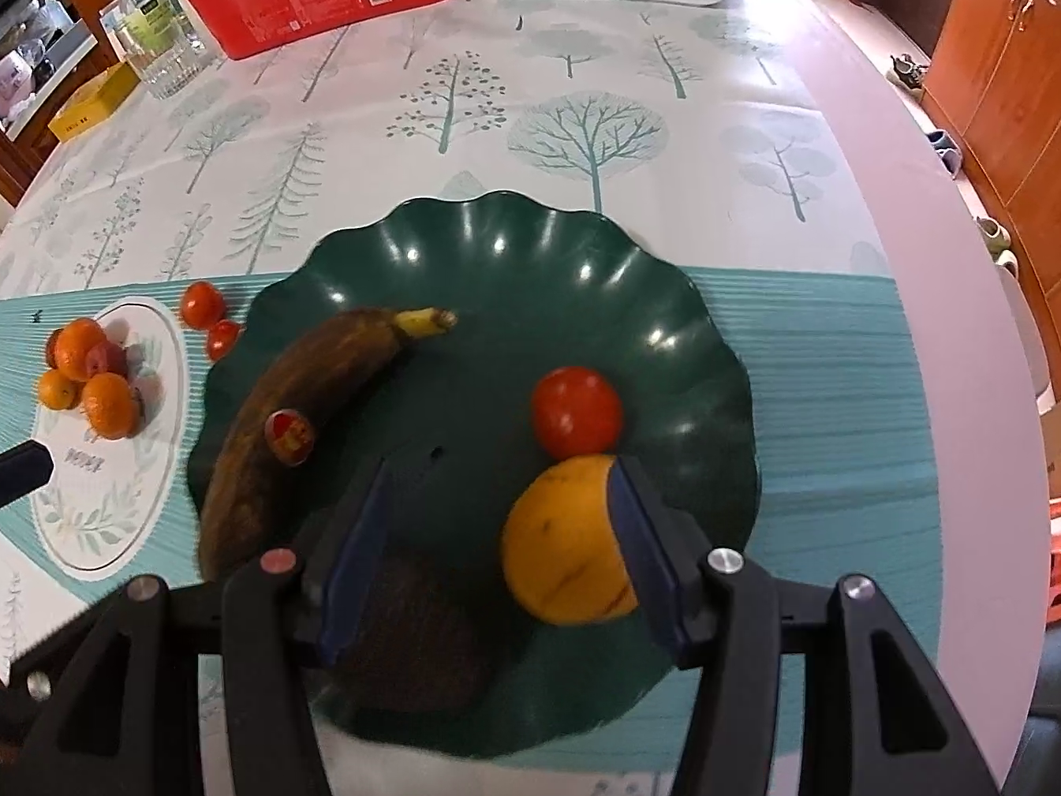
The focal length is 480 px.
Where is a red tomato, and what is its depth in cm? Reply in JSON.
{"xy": [577, 412], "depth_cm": 16.8}
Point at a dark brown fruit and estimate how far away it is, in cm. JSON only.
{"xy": [420, 635], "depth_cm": 12.2}
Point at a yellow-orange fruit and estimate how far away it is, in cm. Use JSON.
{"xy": [562, 548], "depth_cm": 12.7}
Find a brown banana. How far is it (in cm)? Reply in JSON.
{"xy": [248, 456], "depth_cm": 16.8}
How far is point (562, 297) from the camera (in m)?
0.211
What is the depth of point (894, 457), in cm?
16.2
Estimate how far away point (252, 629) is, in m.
0.057
